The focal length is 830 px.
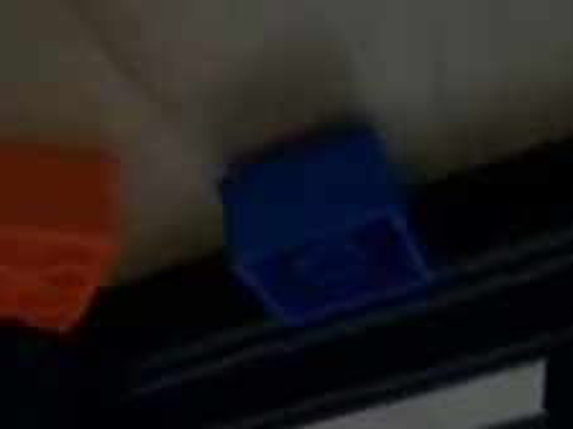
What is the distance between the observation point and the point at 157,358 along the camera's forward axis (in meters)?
0.206

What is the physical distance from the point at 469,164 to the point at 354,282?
0.035 metres

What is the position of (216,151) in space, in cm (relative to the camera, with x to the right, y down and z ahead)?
(-1.4, -1.2, 16.2)

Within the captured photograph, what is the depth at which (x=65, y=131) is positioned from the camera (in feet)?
0.489

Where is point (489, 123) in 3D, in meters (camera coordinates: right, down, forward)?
(0.040, -0.018, 0.169)

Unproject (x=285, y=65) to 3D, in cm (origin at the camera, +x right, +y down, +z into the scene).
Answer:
(0.0, -2.6, 14.4)

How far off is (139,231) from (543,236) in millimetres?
89

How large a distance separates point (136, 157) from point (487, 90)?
0.222 feet

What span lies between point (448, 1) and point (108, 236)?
72 millimetres

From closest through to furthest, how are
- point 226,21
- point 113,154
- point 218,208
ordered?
point 226,21
point 113,154
point 218,208

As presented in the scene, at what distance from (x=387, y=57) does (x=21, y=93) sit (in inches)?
2.50

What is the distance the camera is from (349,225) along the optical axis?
16.0 centimetres

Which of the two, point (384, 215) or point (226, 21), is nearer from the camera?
point (226, 21)

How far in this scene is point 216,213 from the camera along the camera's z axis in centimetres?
17.9

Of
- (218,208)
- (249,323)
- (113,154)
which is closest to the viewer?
(113,154)

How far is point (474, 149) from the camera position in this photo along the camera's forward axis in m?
0.176

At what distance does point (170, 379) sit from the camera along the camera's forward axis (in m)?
0.211

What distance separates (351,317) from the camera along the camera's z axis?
20.8cm

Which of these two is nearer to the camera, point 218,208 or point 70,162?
point 70,162

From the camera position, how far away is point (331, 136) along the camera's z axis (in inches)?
6.41

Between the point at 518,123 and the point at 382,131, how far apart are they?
2.8 centimetres

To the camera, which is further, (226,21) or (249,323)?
(249,323)

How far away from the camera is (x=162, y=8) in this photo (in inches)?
5.06
